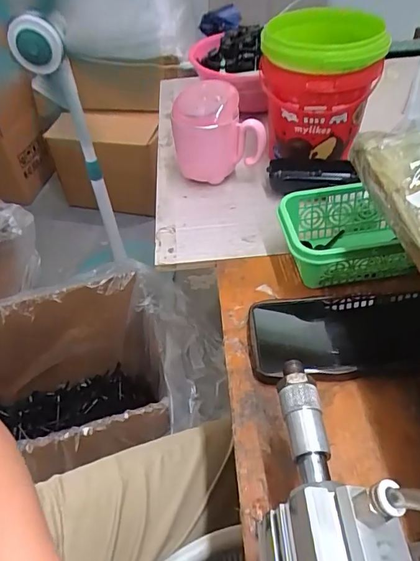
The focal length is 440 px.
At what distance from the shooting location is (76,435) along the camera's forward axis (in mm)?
595

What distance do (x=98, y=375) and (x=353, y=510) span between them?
866 millimetres

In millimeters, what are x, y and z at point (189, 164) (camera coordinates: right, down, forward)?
(-25, -145, 550)

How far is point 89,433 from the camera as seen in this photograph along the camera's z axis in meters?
0.595

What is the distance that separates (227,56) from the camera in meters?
0.640

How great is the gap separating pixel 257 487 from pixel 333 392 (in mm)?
93

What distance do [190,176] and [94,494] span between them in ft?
1.227

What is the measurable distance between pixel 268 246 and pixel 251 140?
0.138 meters

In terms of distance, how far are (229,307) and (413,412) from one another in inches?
6.69

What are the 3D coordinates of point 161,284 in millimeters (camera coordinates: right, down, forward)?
(-91, 8, 833)

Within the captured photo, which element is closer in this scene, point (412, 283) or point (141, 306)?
point (412, 283)

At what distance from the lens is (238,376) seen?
1.172ft

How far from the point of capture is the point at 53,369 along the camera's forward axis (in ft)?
3.065

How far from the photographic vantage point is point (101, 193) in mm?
1222

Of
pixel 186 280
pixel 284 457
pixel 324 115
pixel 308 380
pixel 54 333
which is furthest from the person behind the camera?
pixel 186 280

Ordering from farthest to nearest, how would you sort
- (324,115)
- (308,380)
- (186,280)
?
(186,280)
(324,115)
(308,380)

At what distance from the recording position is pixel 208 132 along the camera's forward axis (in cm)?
48.6

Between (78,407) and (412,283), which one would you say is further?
(78,407)

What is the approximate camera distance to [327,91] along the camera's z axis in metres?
0.457

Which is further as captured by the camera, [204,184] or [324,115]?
[204,184]

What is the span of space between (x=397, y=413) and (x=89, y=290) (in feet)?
1.982

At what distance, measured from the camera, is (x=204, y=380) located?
1.938 feet

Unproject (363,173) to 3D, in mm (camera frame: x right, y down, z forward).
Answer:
(115, -80, 329)
